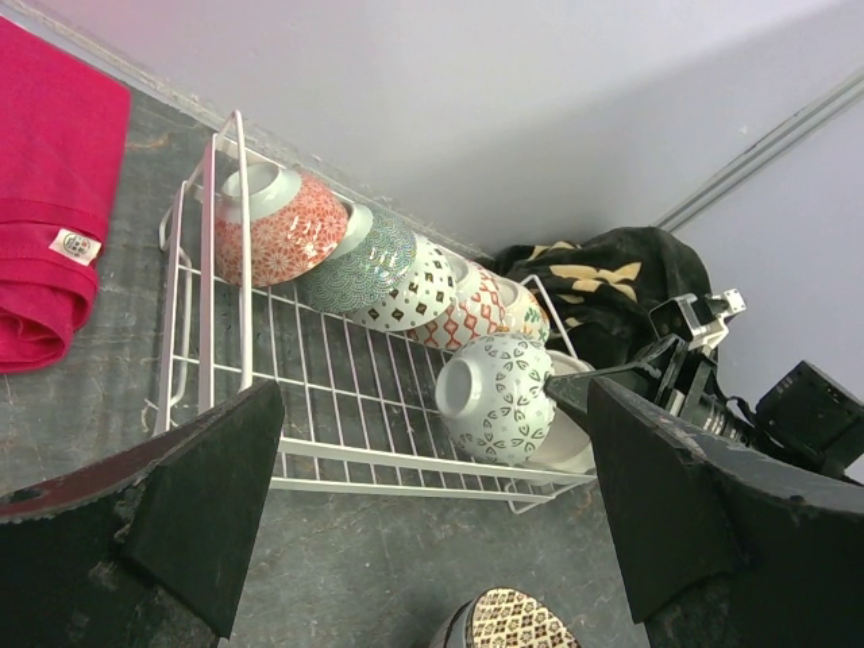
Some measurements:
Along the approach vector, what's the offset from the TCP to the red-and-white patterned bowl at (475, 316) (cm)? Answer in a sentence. The along-axis distance from the fingertips to the red-and-white patterned bowl at (475, 316) works out to 26.1 cm.
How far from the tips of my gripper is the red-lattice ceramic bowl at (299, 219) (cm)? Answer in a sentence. The red-lattice ceramic bowl at (299, 219) lies roughly 27.4 cm from the fingertips.
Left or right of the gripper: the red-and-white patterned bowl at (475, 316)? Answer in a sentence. To reach the red-and-white patterned bowl at (475, 316), the hand has to go right.
